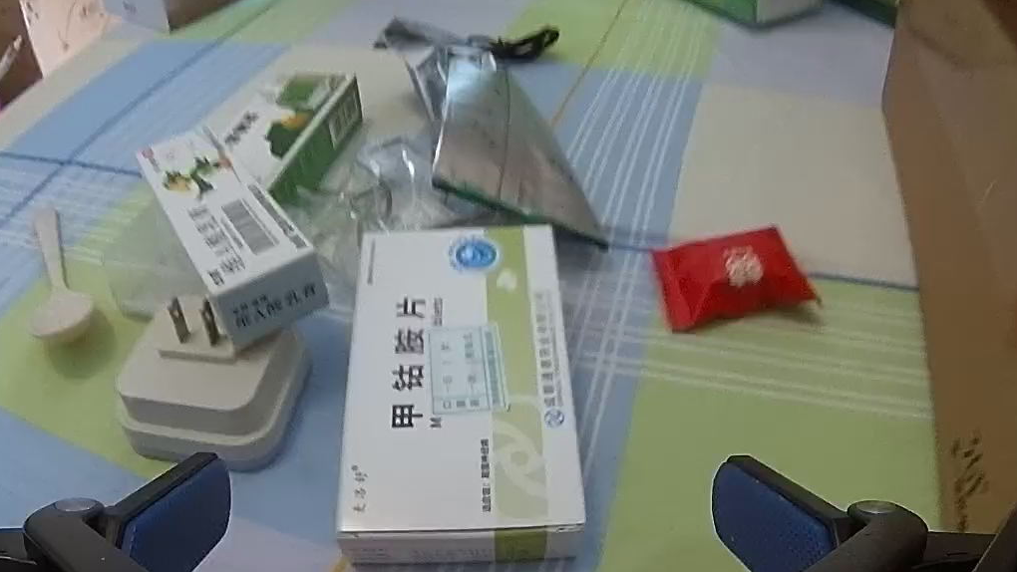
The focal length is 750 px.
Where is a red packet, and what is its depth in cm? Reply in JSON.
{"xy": [719, 278], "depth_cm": 28.9}
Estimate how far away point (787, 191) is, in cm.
35.7
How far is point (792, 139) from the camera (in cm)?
39.3
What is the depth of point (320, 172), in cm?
38.2
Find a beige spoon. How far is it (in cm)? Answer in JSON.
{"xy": [65, 314], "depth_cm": 30.3}
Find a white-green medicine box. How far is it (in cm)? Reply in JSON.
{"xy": [459, 448], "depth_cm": 21.9}
